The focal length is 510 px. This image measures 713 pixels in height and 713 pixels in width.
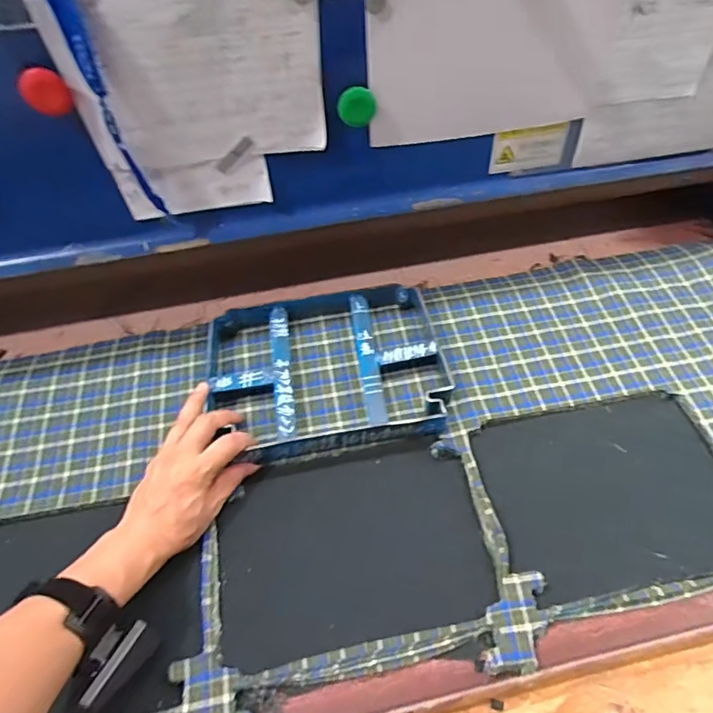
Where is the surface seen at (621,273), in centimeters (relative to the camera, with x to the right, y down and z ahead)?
(35.6, -11.0, 66.6)

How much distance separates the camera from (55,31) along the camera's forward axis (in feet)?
1.46

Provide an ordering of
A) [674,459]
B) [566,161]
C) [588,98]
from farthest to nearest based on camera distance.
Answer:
1. [566,161]
2. [588,98]
3. [674,459]

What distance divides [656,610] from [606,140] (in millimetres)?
523

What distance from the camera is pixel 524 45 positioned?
524 millimetres

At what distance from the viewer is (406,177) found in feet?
2.05

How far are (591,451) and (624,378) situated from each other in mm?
99

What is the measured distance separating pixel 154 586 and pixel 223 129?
44.3 centimetres

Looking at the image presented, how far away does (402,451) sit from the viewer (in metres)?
0.55

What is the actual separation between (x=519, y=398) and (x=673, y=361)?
7.60 inches

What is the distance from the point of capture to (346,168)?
591 millimetres

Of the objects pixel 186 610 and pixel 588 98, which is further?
pixel 588 98

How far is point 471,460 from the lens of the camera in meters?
0.52

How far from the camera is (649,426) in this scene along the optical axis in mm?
538

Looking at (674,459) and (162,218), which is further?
(162,218)

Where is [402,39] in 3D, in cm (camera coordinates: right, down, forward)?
(4.5, -30.8, 50.2)

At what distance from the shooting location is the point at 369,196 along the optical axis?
0.63 m

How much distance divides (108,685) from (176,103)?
508 millimetres

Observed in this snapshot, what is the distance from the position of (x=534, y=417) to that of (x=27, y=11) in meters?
0.59

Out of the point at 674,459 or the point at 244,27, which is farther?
the point at 674,459

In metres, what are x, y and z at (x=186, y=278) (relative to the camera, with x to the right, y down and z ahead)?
(-0.263, -0.122, 0.816)

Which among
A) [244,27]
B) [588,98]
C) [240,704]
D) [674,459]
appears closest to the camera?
[240,704]

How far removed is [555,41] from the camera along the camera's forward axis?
1.711ft
